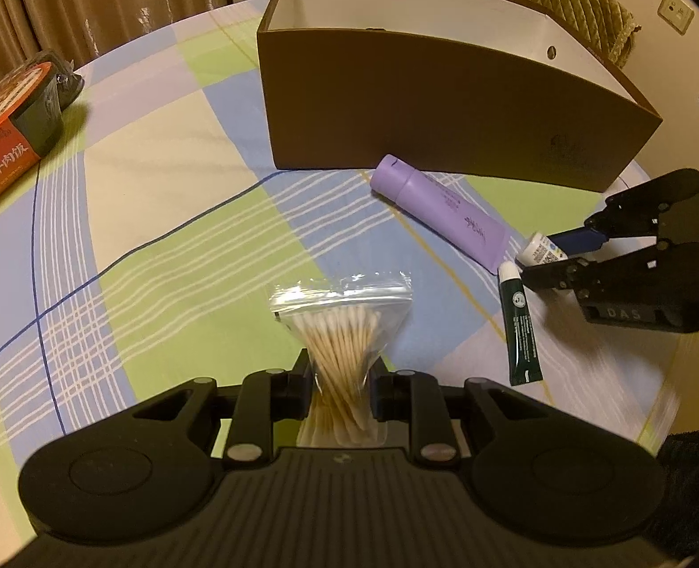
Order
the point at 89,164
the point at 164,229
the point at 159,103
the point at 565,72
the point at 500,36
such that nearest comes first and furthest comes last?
the point at 565,72 < the point at 164,229 < the point at 89,164 < the point at 159,103 < the point at 500,36

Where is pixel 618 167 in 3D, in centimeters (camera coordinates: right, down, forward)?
(26.6, -11.2, 23.0)

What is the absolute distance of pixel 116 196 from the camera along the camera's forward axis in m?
0.22

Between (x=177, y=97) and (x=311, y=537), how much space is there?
382 mm

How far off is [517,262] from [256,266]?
0.605ft

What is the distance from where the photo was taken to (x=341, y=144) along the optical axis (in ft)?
0.73

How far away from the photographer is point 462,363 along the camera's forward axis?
0.623 feet

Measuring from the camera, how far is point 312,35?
14.1 centimetres

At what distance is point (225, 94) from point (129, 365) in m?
0.27

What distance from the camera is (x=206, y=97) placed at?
0.917 feet

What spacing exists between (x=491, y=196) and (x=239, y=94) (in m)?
0.26

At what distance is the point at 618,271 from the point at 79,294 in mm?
347

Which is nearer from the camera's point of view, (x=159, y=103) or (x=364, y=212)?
(x=364, y=212)

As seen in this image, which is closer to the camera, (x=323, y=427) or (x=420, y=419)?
(x=420, y=419)

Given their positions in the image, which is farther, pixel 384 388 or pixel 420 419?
pixel 384 388

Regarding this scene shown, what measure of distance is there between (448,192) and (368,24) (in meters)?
0.28

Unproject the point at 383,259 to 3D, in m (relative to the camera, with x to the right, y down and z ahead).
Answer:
(0.022, -0.016, 0.216)

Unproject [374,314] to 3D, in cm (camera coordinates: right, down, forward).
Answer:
(1.2, 1.4, 15.8)

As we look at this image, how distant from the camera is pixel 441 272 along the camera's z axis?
0.21m

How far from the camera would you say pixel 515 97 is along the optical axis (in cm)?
17.8

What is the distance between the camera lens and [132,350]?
17.4 cm

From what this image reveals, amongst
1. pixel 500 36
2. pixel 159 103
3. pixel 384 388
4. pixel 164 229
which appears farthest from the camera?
pixel 500 36

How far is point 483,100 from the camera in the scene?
183 mm
